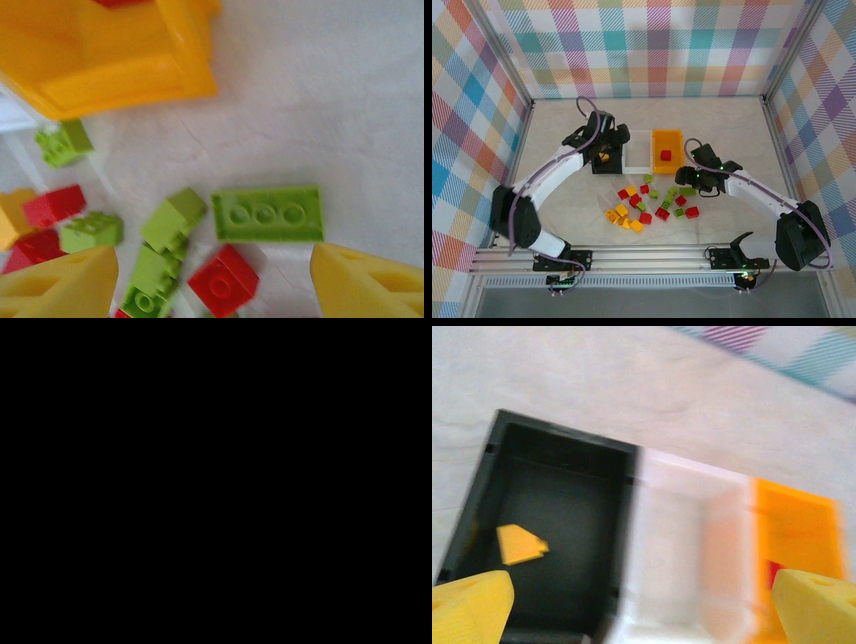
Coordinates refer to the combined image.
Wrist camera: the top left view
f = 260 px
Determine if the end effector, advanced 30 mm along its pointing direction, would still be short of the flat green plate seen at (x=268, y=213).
Yes.

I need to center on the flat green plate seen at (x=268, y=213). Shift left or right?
I'm going with right.

